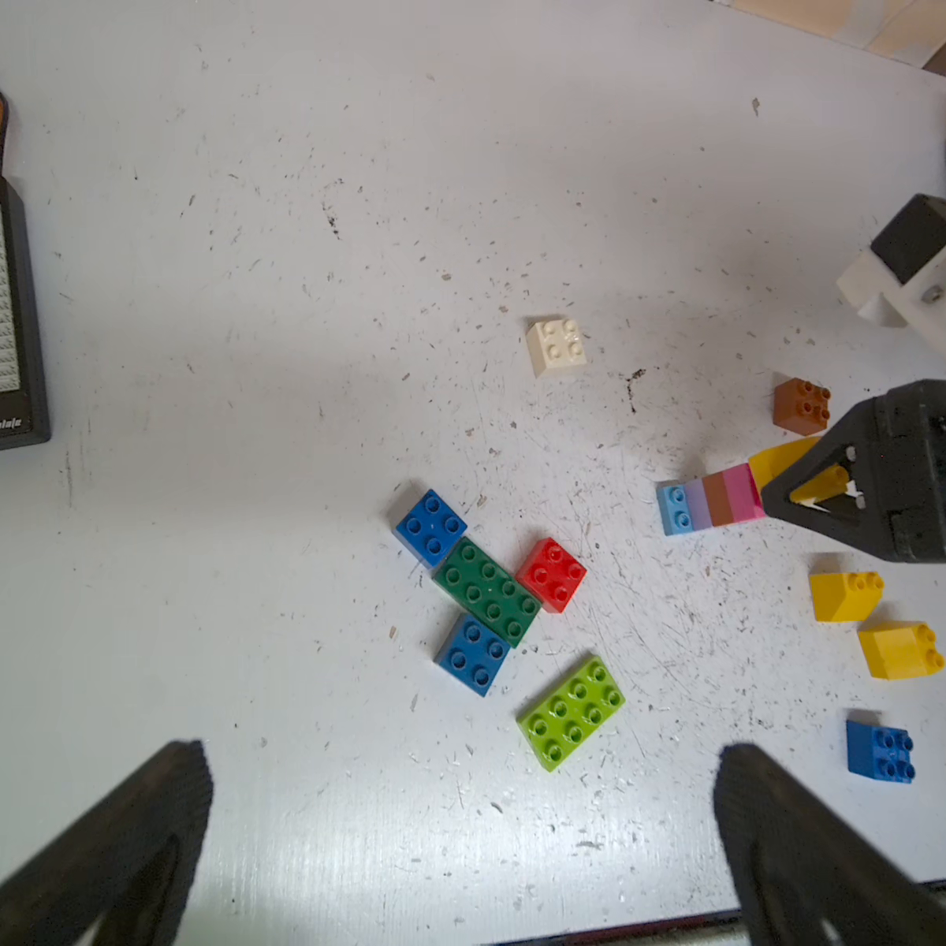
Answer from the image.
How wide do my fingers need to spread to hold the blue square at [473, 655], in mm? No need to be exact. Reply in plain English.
Side to side, the width of the blue square at [473, 655] is about 32 mm.
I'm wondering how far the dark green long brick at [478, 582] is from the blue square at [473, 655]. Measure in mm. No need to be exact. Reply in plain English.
The vector from the blue square at [473, 655] to the dark green long brick at [478, 582] has a length of 39 mm.
